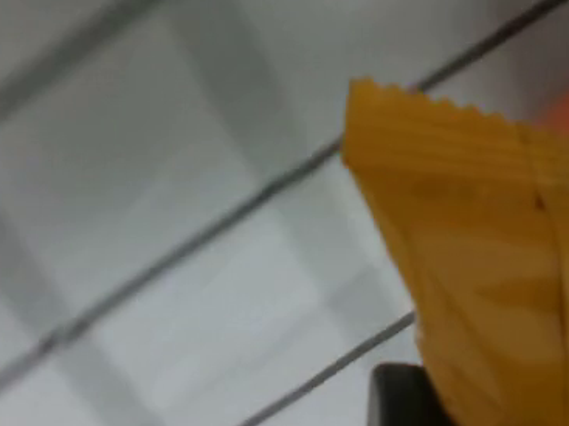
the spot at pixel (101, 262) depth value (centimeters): 15.6
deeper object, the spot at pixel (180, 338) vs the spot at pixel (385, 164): spot at pixel (180, 338)
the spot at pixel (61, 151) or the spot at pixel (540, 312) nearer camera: spot at pixel (540, 312)
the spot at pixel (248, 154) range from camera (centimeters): 15.3
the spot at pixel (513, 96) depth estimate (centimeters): 15.7
